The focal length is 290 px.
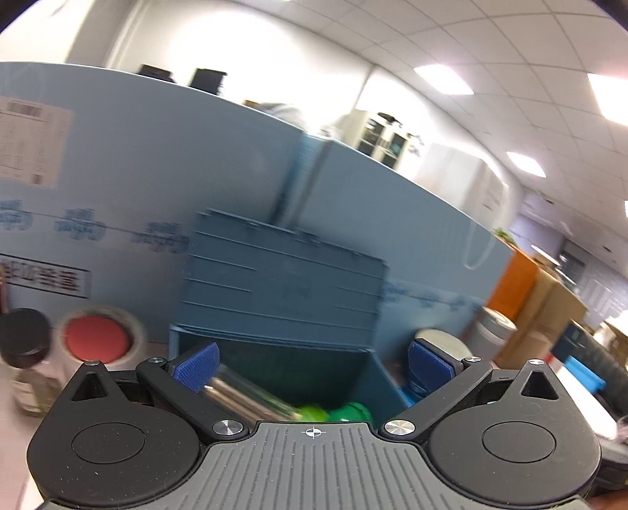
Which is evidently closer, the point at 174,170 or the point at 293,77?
the point at 174,170

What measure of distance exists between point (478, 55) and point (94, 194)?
10.237 feet

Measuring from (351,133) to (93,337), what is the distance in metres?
3.845

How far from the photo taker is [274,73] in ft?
9.882

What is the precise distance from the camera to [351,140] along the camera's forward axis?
11.452 feet

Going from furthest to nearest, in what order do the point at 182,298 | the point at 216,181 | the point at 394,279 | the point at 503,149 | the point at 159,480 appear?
1. the point at 503,149
2. the point at 394,279
3. the point at 216,181
4. the point at 182,298
5. the point at 159,480

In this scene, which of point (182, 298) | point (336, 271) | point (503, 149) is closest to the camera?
point (182, 298)

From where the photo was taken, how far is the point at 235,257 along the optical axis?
239 mm

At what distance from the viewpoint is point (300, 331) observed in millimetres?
274

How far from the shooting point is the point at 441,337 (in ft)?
1.491

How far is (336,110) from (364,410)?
12.856 ft

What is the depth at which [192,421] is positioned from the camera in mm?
63

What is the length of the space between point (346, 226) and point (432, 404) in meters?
0.243

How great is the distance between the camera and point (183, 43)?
8.098 ft

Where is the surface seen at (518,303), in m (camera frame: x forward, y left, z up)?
(0.622, -0.525, -0.082)

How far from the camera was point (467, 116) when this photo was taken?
3558 millimetres

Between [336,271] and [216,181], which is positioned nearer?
[216,181]

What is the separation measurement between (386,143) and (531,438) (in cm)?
401.8

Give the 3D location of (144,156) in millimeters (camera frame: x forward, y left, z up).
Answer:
(206, 146, 98)

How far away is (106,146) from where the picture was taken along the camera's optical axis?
0.185 meters

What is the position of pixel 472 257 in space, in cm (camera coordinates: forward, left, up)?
(42.4, -25.3, 2.1)

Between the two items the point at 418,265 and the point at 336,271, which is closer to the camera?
the point at 336,271

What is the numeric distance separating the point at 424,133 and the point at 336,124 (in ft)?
4.889
